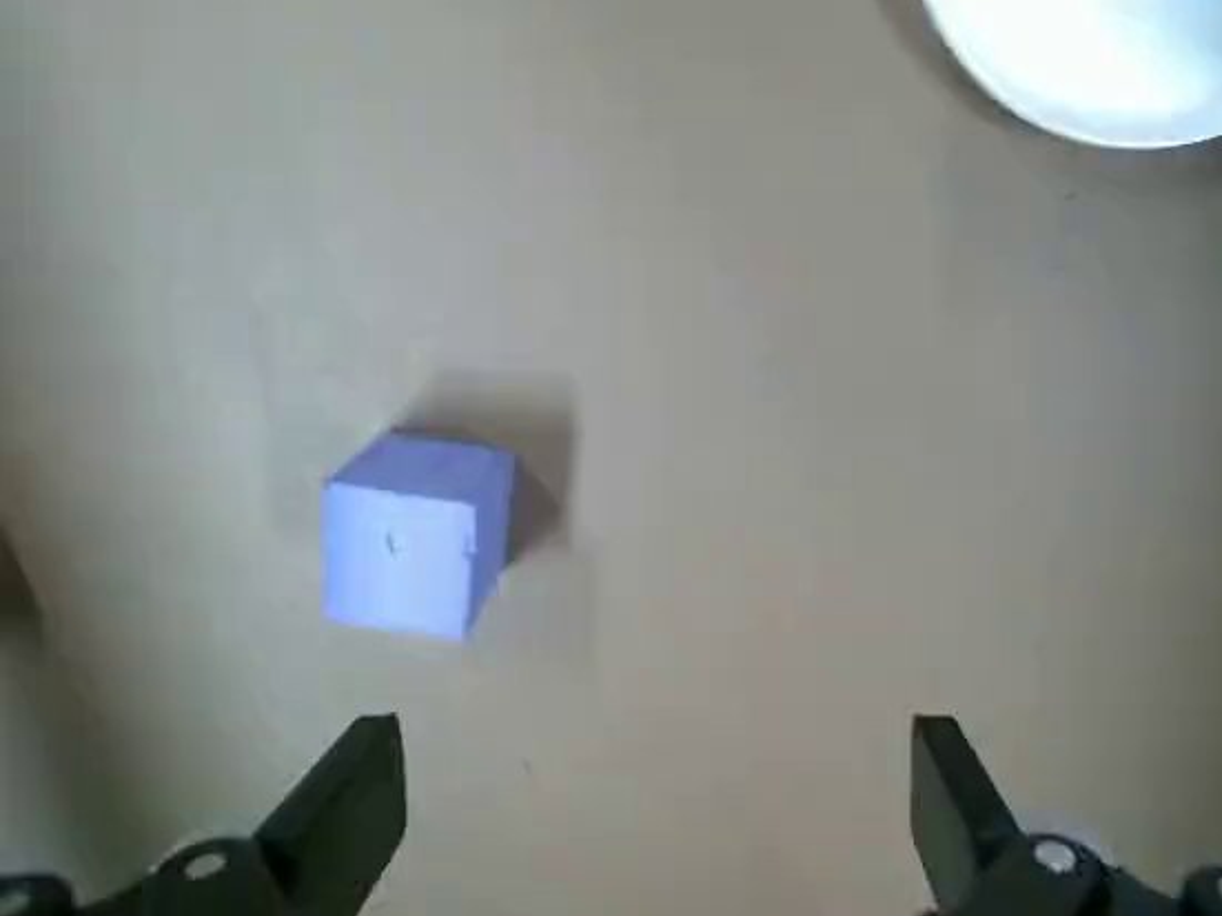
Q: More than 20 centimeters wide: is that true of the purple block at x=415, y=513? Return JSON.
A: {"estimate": false}
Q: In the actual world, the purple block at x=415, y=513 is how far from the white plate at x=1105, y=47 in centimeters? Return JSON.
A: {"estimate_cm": 30.9}
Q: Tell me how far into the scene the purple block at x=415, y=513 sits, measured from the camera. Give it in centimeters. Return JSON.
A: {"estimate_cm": 32.3}
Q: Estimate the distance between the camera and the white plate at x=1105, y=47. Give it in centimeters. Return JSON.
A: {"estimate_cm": 31.3}
